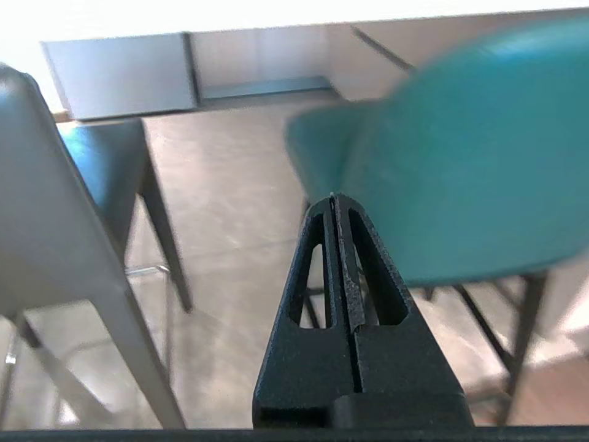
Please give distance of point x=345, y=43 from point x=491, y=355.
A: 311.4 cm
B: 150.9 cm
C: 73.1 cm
B
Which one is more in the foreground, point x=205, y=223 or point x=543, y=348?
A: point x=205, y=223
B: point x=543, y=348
B
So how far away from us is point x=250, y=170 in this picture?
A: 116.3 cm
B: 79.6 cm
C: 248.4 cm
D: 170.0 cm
D
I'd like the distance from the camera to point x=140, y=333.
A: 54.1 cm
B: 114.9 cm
A
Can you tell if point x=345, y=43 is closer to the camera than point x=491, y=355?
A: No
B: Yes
A
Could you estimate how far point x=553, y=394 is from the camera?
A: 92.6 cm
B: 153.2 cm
A
